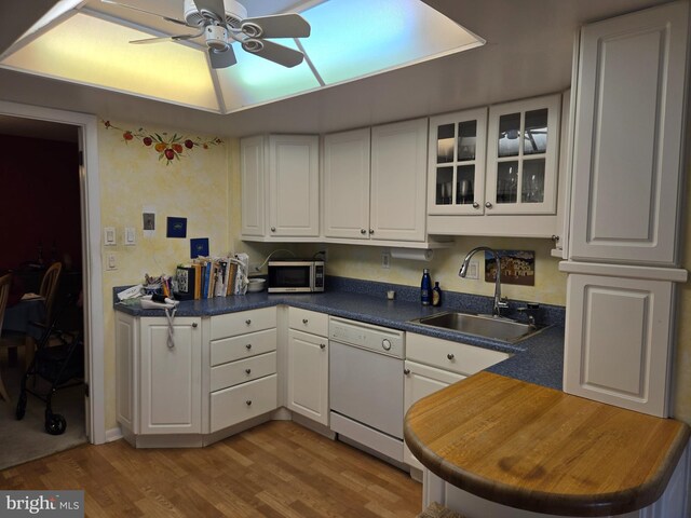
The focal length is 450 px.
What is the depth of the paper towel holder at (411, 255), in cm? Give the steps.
Endpoints: (389, 252), (432, 255)
True span: about 28.1 cm
Span in the image = sqrt((432 - 389)^2 + (255 - 252)^2) = 43 px
Distance from the camera = focal length * true span / span in the image = 450 * 28.1 / 43 = 294.1 cm
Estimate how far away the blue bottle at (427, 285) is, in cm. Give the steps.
Endpoints: (426, 269), (426, 305)
True span: about 24.6 cm
Span in the image = 305 - 269 = 36 px
Distance from the camera = focal length * true span / span in the image = 450 * 24.6 / 36 = 307.5 cm
